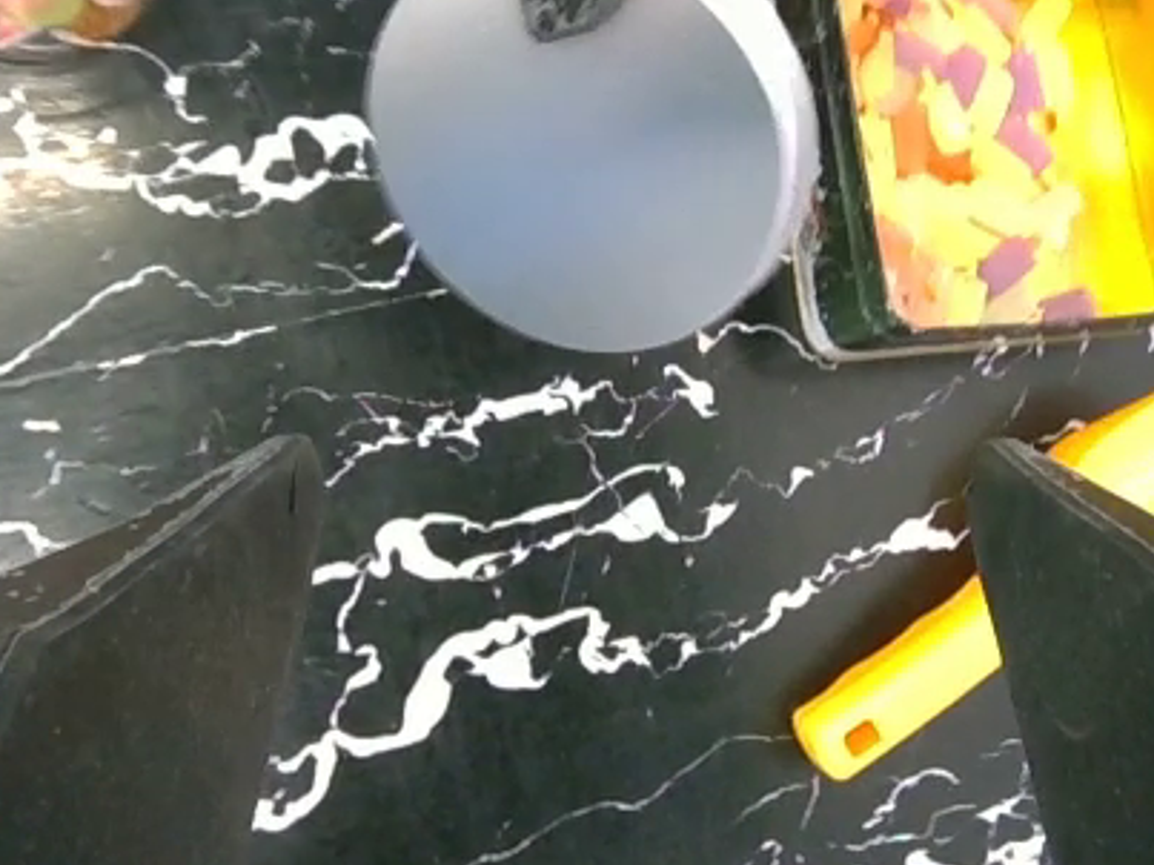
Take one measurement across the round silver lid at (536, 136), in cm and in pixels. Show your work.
Physical size ≈ 8.6 cm
Endpoints: (375, 134), (814, 141)
Apparent size = √((814 - 375)² + (141 - 134)²) = 439 px
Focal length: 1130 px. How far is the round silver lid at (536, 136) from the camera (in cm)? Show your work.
Distance from the camera = focal length · physical size / apparent size = 1130 · 8.6 / 439 = 22.1 cm
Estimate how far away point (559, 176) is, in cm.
21.6
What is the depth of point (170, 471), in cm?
32.5
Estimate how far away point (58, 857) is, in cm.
8.4
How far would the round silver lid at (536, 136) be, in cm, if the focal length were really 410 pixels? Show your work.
Distance from the camera = focal length · physical size / apparent size = 410 · 8.6 / 439 = 8.0 cm
